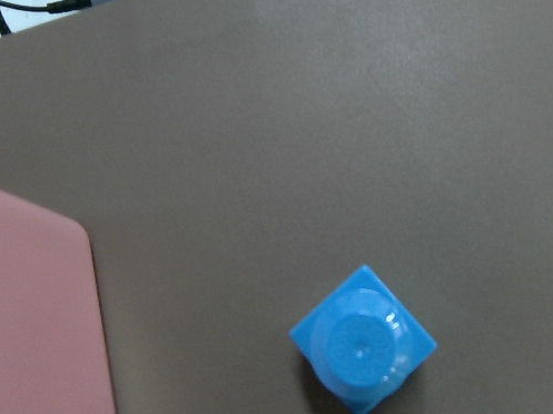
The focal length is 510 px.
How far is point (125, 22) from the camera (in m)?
0.224
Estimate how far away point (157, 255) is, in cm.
19.9
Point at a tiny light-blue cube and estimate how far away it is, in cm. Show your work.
Location: (361, 339)
Edges: (320, 381), (403, 306)
Span in the image = √((403 - 320)² + (381 - 306)²) = 112 px
Actual span ≈ 3.5 cm
Depth = focal length × actual span / span in the image = 510 × 3.5 / 112 = 15.9 cm
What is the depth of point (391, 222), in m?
0.193
